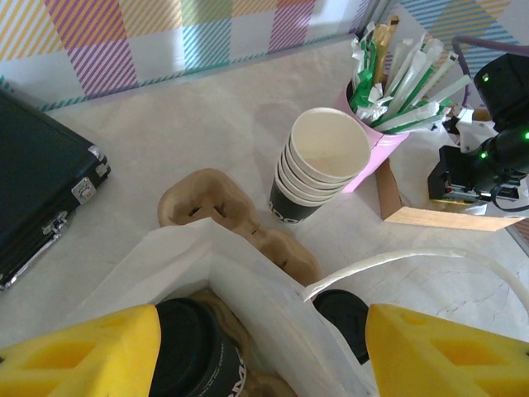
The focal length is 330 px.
Side of the gripper the takeout coffee at <190, 338> is on (as seen in the image): left
Going from the takeout coffee at <190, 338> to the paper bag at <249, 274> in camera left/right, up/down and forward/back terms: 2 inches right, 2 inches up and 1 inch back.
